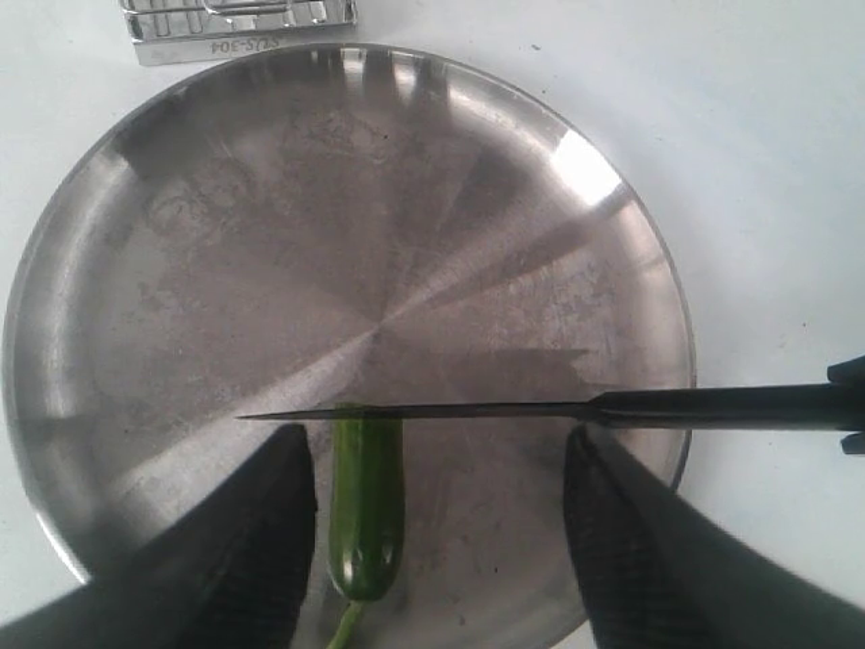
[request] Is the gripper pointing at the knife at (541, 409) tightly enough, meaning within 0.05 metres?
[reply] No
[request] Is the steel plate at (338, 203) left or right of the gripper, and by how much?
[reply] 0.043 metres to the left
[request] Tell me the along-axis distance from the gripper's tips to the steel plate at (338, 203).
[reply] Approximately 0.189 metres
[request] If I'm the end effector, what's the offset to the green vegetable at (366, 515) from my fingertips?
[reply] 0.023 metres to the left / 0.076 metres down / 0.083 metres forward
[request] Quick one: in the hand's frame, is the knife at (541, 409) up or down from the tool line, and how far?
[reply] 0.067 metres down
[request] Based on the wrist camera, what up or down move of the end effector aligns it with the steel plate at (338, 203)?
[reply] 0.006 metres up
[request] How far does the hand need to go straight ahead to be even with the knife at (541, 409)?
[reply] Approximately 0.137 metres
